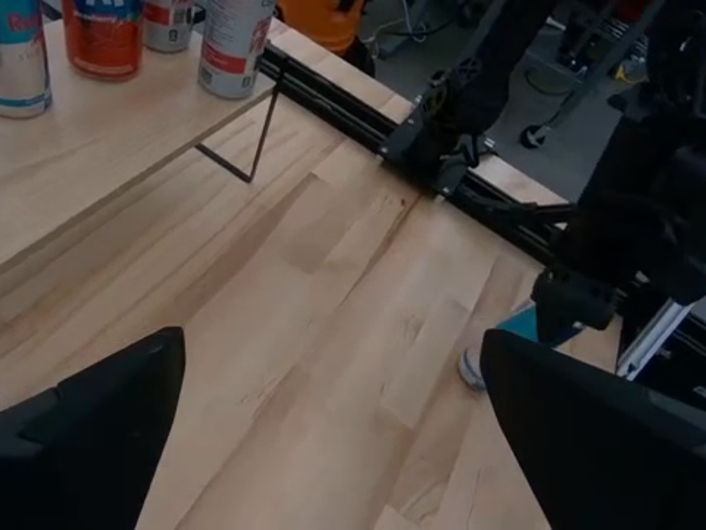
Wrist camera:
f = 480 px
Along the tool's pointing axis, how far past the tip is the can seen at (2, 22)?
25.4 cm.
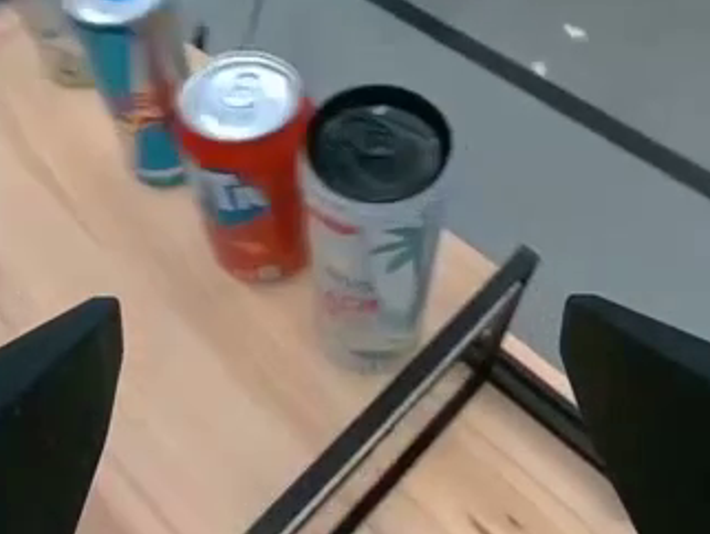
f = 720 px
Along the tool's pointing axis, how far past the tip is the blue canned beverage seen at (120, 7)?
25.8 cm.
